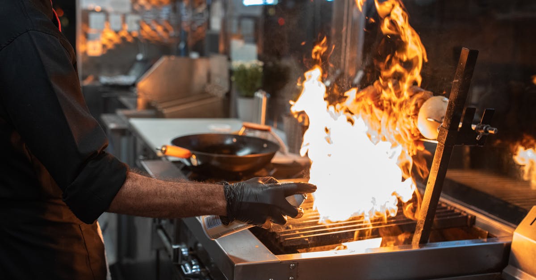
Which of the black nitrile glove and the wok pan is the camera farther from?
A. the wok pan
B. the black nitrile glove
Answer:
A
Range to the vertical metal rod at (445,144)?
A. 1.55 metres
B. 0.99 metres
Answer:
A
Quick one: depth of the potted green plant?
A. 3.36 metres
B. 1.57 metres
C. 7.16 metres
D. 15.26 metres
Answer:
A
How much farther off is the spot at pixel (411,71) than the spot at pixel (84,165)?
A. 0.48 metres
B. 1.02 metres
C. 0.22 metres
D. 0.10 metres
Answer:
A
